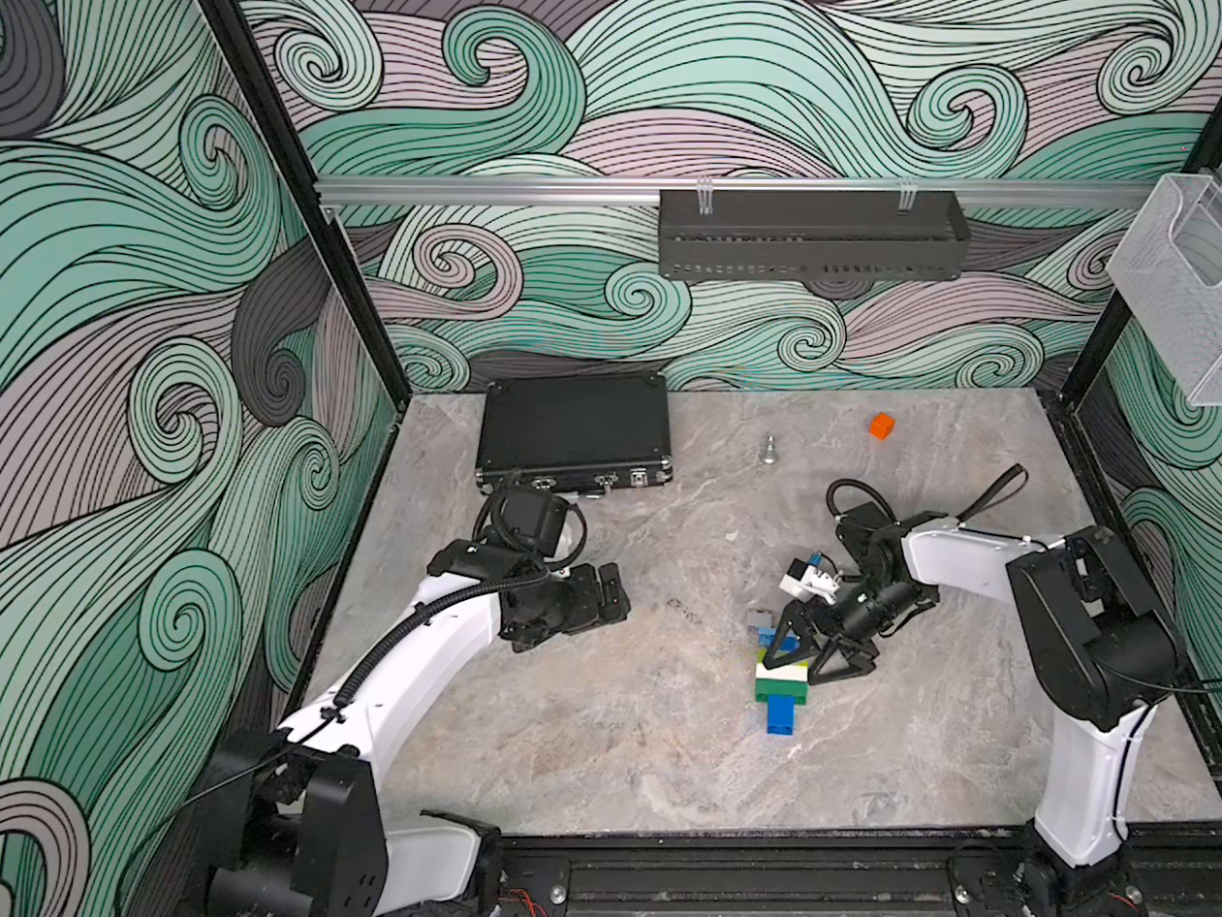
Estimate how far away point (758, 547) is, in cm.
104.2
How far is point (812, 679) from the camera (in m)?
0.897
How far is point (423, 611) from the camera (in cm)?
52.7
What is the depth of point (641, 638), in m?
0.950
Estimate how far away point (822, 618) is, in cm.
82.1
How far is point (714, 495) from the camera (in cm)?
110.3
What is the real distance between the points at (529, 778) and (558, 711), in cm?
8.3
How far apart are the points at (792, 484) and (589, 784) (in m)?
0.525
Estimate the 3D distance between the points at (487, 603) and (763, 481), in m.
0.621
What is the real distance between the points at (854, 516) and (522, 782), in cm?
50.3
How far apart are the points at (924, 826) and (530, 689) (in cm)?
50.2
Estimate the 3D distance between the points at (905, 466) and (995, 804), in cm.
50.5
